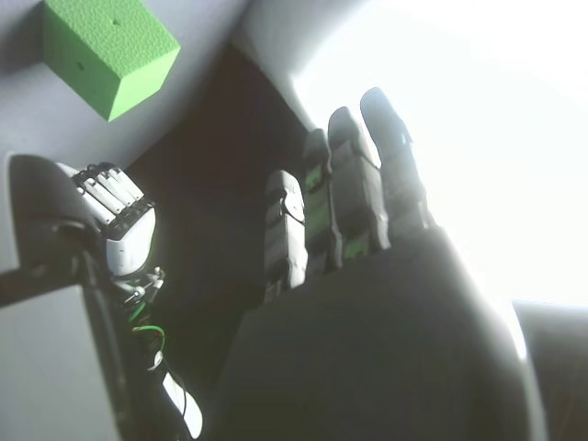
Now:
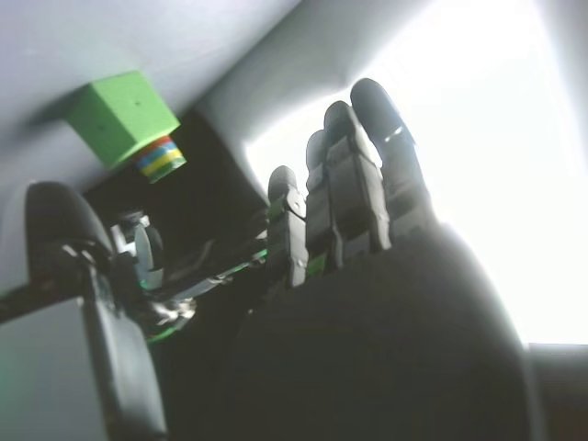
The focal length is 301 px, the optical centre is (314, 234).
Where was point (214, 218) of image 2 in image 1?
[269, 170]
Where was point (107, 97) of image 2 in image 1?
[70, 18]
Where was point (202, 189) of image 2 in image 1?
[253, 139]
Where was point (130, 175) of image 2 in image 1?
[182, 132]
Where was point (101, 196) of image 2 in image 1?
[158, 156]
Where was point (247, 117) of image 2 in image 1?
[289, 41]
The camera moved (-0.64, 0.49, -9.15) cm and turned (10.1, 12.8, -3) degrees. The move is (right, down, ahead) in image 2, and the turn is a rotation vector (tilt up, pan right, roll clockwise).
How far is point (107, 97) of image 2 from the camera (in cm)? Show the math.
Match in image 1: (70, 18)
Lens distortion: too large to triangulate
Estimated depth ≈ 25.8 cm
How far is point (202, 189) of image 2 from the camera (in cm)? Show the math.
Match in image 1: (253, 139)
Lens distortion: small
Without the rotation = (253, 139) rotated by (-10.1, -12.8, 3) degrees = (186, 186)
Disparity in x = 186 − 202 = -16 px
Pixels from centre = 186 − 314 = -128 px
Depth = (focal length × move right − pixels from centre × move ahead) / disparity = (301 × (-0.64) − (-128) × (-9.15)) / (-16) = (-192.64 − 1171.2) / (-16) = -1363.84 / (-16) = 85.2 cm
